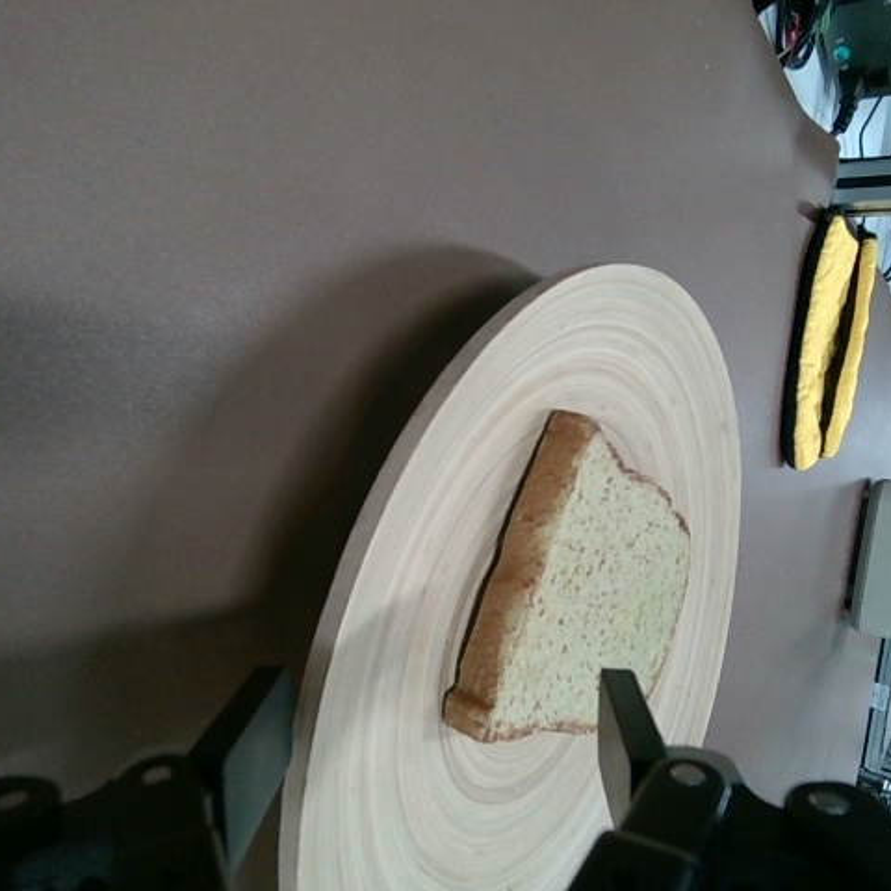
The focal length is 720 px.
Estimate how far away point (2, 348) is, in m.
0.139
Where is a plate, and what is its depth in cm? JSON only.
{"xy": [632, 372], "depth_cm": 29.4}
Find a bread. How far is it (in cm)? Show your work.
Position in the image: (585, 576)
Opposite edges: (536, 733), (625, 467)
Size in pixels = √((625 − 536)² + (733 − 467)²) = 280 px
Physical size ≈ 10.6 cm
Depth = focal length × physical size / size in pixels = 720 × 10.6 / 280 = 27.3 cm
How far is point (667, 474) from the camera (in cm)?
34.5
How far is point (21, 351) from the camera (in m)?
0.142
